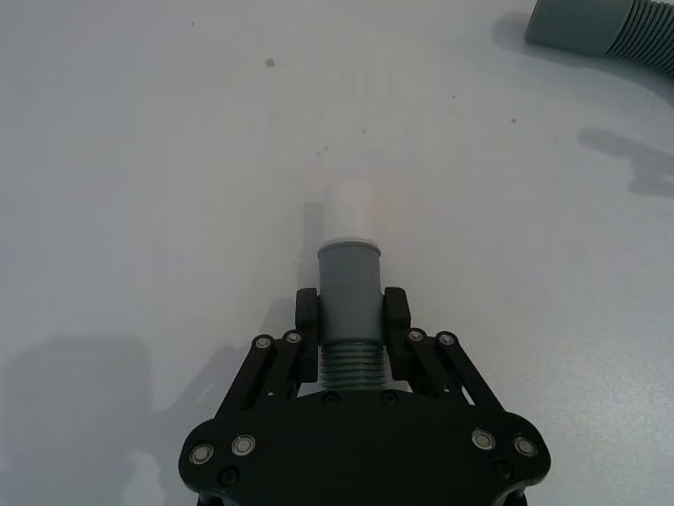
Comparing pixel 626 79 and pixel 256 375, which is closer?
pixel 256 375

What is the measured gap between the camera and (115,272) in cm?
17.6

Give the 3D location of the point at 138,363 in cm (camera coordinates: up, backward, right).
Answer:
(-4.3, -16.4, -7.9)

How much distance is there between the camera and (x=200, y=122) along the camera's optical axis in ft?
0.666

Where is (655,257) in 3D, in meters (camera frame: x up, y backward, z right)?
(-0.001, -0.193, 0.150)

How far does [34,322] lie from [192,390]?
0.236ft

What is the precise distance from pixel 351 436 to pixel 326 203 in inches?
3.94

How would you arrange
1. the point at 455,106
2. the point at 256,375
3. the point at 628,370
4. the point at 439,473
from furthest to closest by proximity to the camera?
1. the point at 455,106
2. the point at 628,370
3. the point at 256,375
4. the point at 439,473

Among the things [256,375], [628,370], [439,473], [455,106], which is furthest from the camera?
[455,106]

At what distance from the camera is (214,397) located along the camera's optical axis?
16.2 cm

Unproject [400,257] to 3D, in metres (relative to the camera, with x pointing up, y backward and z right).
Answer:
(-0.001, -0.185, 0.029)

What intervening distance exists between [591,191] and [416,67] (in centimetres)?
11.1

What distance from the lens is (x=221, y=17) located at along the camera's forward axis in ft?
0.749

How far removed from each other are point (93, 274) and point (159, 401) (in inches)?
2.42

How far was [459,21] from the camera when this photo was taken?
9.45 inches

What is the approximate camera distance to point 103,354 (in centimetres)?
16.5

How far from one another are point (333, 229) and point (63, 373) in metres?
0.121

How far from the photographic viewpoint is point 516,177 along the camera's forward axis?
205 millimetres

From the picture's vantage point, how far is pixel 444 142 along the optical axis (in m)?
0.209

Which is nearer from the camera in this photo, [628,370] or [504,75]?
[628,370]

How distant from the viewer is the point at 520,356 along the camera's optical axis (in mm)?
175

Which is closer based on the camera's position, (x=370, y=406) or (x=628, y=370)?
(x=370, y=406)
